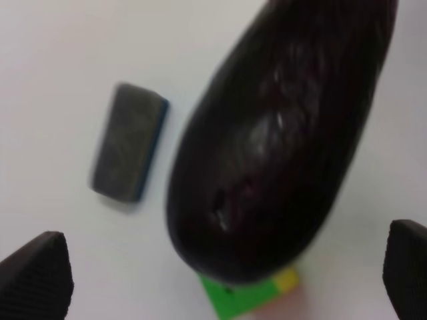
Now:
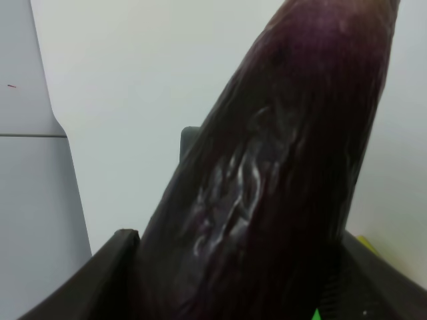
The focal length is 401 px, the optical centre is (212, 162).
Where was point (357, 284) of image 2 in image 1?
on the gripper
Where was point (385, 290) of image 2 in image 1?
on the gripper
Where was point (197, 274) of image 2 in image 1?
moved
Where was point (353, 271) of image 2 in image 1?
on the gripper
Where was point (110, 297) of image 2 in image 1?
on the gripper
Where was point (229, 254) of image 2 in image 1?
moved
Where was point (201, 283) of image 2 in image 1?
moved
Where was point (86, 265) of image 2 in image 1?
on the gripper
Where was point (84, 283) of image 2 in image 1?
on the gripper
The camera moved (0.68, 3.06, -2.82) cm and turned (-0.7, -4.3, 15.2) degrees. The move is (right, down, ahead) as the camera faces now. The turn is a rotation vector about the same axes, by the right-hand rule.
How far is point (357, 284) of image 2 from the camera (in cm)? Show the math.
Same point in image 1: it moves with the camera, so can't triangulate
Depth ≈ 9.2 cm
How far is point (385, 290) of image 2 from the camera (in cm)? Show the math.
Same point in image 1: it moves with the camera, so can't triangulate
Depth ≈ 8.2 cm
